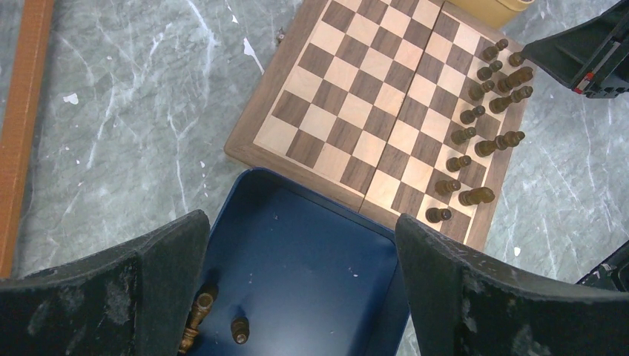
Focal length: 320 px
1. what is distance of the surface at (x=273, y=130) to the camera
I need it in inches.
~12.3 in.
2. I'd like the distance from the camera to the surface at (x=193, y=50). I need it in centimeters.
~33.4 cm.
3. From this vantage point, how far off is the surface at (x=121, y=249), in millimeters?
~98 mm.
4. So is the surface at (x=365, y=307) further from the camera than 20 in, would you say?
Nope.
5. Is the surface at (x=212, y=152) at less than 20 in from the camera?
Yep.
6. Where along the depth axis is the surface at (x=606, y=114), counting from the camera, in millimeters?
~442 mm.
